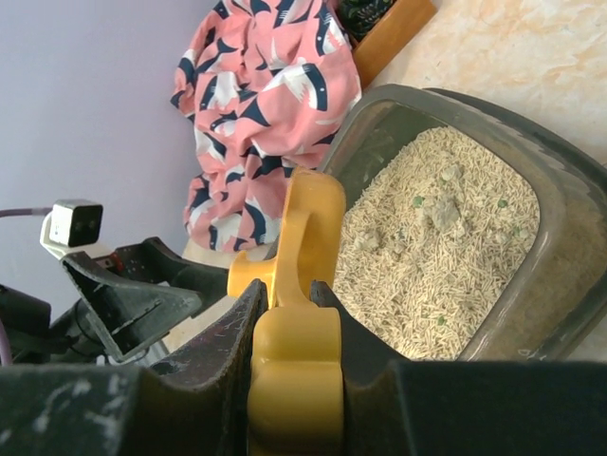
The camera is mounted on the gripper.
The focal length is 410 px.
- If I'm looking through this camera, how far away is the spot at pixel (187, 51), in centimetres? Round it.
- 67 cm
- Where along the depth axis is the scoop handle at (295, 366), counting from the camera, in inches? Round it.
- 3 in
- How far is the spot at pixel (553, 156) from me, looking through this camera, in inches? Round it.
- 10 in
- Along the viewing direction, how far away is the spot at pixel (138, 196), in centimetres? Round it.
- 74 cm
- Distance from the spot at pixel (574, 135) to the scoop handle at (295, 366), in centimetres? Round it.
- 35 cm
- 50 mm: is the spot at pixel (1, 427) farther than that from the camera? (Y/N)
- N
